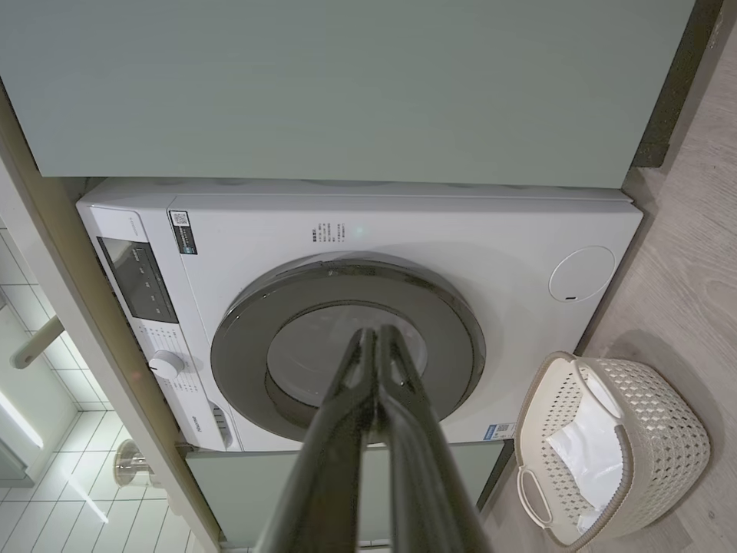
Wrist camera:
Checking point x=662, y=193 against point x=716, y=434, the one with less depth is point x=716, y=434.
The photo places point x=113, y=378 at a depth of 64 centimeters.
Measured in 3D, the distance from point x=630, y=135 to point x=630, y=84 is 7 centimeters.
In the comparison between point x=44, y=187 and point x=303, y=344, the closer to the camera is point x=44, y=187.
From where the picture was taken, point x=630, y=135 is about 51 centimeters away.
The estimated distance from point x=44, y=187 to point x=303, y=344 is 45 centimeters.
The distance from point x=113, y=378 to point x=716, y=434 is 92 centimeters.
